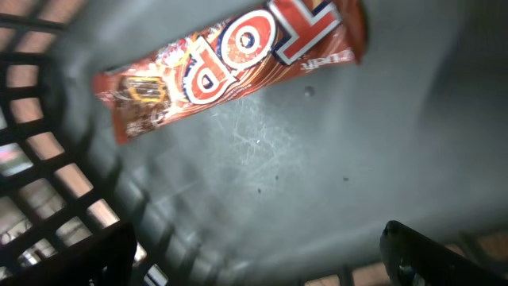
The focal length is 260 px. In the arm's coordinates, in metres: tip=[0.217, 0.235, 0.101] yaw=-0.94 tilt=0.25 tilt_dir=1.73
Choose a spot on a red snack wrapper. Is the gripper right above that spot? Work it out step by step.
Red snack wrapper: at (295, 36)
Going straight down, the gripper lands at: (282, 153)
Gap right in the image ≈ 0.006 m
Gap up in the image ≈ 0.071 m
Image right, in the arm's axes = (cos(yaw), sin(yaw)) = (cos(-0.94), sin(-0.94)) = (0.590, -0.808)
Image up, in the arm's axes = (-sin(yaw), cos(yaw)) = (0.808, 0.590)
Move = gap right · image right + gap up · image up = 0.006 · (0.590, -0.808) + 0.071 · (0.808, 0.590) = (0.061, 0.037) m
Target = tip + move = (0.217, 0.235) + (0.061, 0.037) = (0.278, 0.272) m
Length of the move = √(0.061² + 0.037²) = 0.071 m
Lined up (within 0.02 m)? 0.071 ≥ 0.02, so no
